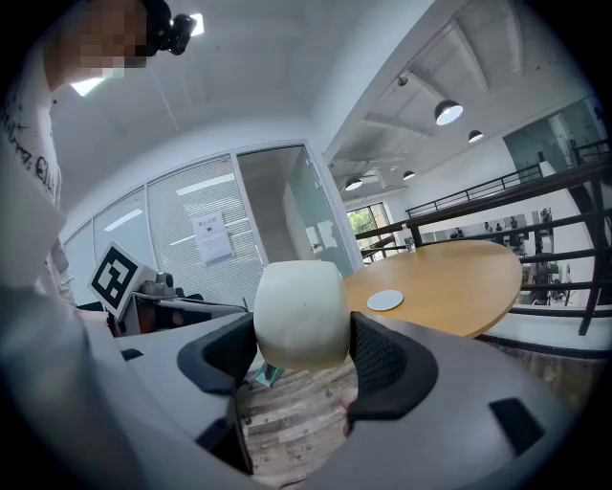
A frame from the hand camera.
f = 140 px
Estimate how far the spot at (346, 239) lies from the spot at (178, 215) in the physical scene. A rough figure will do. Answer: about 1839 mm
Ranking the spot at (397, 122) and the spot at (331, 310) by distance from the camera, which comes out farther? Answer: the spot at (397, 122)
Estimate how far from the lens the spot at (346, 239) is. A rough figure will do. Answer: about 1653 mm
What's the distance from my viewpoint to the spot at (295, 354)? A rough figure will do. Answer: about 70 mm
